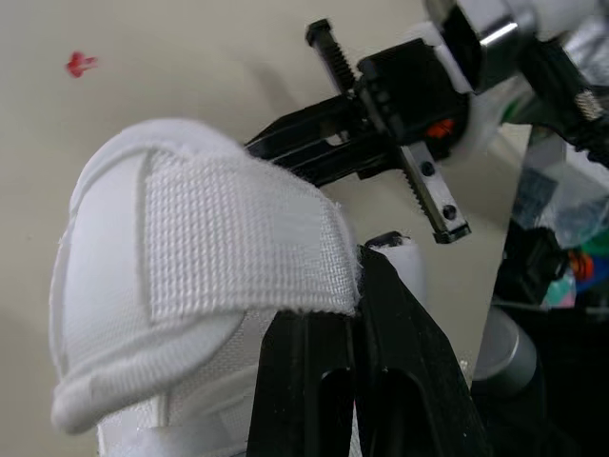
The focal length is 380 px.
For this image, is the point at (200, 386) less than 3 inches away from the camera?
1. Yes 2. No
2
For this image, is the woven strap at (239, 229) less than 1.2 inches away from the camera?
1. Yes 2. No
2
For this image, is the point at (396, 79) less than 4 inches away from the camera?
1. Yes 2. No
2
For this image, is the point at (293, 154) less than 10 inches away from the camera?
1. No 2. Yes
2
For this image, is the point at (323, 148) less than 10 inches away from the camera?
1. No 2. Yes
2
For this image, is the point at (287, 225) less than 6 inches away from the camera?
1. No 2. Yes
2
